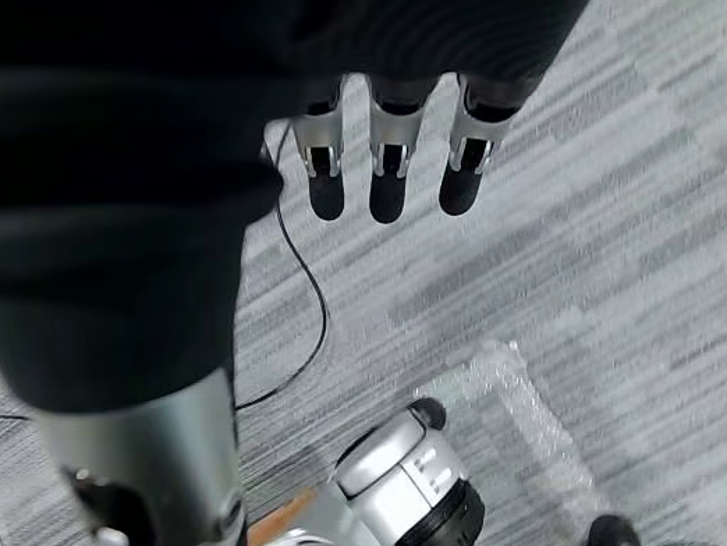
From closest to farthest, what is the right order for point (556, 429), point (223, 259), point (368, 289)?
point (223, 259) < point (556, 429) < point (368, 289)

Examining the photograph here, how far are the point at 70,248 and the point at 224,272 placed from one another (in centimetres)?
3.0

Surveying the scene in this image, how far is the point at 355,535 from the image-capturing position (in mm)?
268

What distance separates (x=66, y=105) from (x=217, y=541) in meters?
0.138

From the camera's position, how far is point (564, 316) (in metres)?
0.618

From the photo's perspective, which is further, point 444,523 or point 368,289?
point 368,289

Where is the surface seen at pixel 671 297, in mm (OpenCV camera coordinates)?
(431, 35, 590)

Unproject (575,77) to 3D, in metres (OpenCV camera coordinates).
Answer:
(0.336, -0.308, 0.701)

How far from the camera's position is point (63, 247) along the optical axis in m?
0.072

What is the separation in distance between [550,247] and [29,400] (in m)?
0.664

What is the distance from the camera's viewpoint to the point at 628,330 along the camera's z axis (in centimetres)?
59.3

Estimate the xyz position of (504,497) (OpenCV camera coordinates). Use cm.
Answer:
(20.5, 32.6, 58.2)

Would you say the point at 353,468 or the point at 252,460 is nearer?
the point at 353,468

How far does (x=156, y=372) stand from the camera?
0.097m

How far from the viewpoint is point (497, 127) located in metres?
0.136

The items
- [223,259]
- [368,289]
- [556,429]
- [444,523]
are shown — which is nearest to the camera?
[223,259]

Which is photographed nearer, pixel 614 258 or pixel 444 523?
pixel 444 523

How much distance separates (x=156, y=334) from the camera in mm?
92

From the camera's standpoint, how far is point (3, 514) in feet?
2.708

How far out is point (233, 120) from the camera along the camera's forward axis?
6.3cm

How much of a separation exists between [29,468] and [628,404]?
1.118 metres

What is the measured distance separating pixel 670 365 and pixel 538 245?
24.2cm

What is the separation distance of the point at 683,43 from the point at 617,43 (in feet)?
0.300
